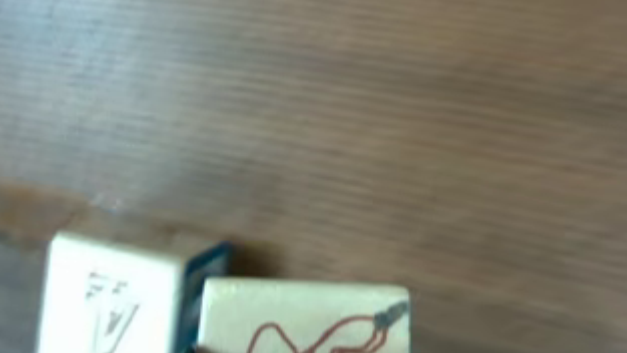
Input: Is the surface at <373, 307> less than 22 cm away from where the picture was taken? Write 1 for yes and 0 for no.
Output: 1
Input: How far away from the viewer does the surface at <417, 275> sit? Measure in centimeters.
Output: 15.2 cm
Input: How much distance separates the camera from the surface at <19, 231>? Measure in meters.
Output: 0.171 m
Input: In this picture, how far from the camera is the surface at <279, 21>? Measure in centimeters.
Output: 15.3 cm
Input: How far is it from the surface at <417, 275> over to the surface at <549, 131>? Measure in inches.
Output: 1.7 in
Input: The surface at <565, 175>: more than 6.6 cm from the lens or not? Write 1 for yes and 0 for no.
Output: 1
